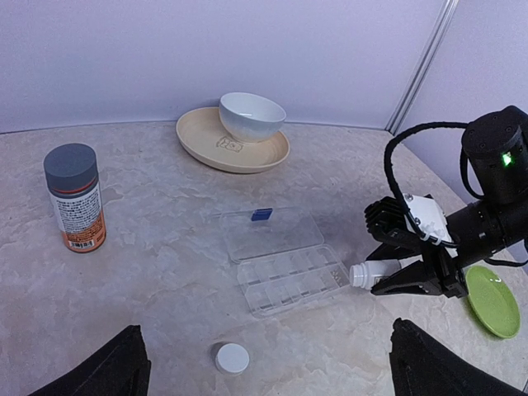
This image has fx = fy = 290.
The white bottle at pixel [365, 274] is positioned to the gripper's right.
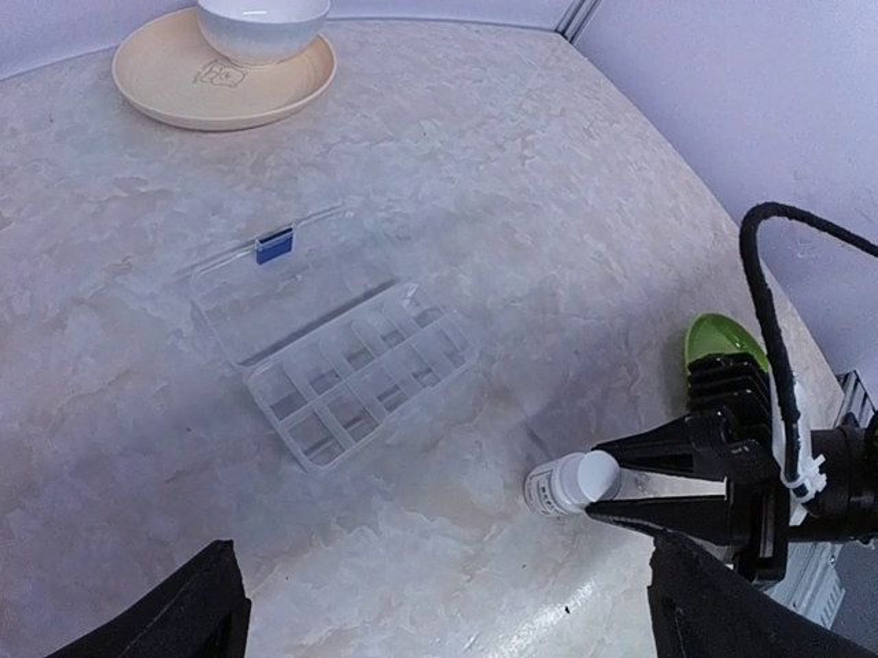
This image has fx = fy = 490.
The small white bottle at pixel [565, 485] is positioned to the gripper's right.
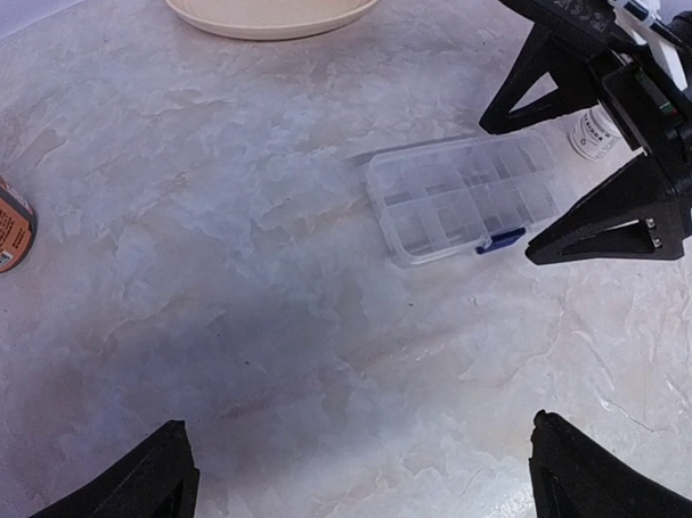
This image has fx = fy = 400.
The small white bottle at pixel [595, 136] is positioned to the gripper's right.
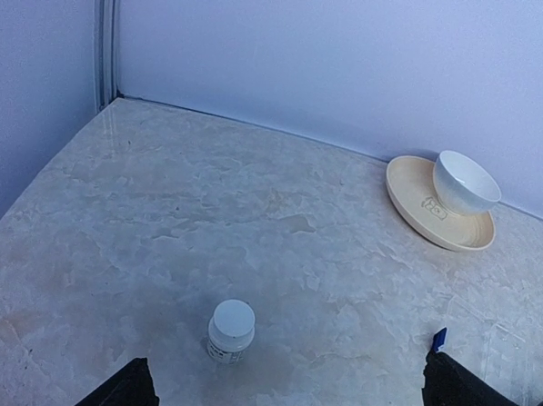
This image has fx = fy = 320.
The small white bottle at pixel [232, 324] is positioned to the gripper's left.
